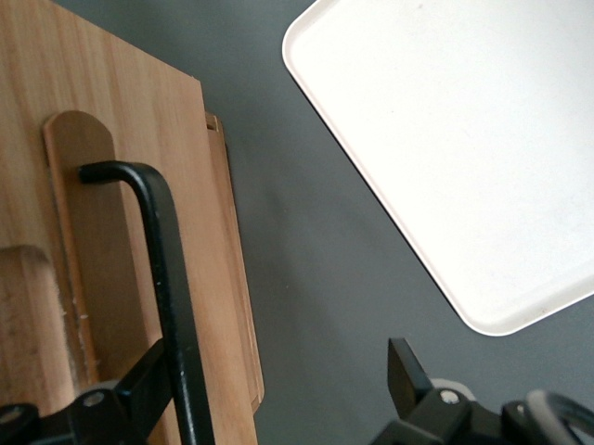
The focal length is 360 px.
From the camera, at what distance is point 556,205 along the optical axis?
1.081 feet

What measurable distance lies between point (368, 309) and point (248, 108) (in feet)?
0.859

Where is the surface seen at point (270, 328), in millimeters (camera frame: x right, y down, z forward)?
(-37, 128, 431)

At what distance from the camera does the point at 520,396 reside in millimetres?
361

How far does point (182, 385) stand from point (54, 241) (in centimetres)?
6.8

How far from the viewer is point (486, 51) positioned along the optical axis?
0.330 metres

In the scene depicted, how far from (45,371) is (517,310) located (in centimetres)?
37.9

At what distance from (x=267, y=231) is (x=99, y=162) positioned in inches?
11.19

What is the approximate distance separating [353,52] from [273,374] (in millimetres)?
378

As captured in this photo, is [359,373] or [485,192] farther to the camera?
[359,373]

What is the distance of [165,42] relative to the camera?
421mm

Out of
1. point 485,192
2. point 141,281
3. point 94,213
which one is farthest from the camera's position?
point 485,192

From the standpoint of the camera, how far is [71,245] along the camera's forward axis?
5.11 inches

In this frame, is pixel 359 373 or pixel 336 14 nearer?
pixel 336 14

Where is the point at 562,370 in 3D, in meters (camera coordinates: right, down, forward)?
(0.256, 0.145, 0.347)

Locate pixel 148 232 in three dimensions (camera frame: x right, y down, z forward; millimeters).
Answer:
(-53, 3, 125)

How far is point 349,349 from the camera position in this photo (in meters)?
0.406

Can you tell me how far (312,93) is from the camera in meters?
0.377

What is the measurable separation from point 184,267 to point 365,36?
1.057ft

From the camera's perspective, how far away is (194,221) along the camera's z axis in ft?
0.696

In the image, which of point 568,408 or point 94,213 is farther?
point 94,213

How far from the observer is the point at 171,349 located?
0.124 m

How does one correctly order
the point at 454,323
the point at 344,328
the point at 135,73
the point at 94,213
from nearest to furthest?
the point at 94,213 < the point at 135,73 < the point at 454,323 < the point at 344,328
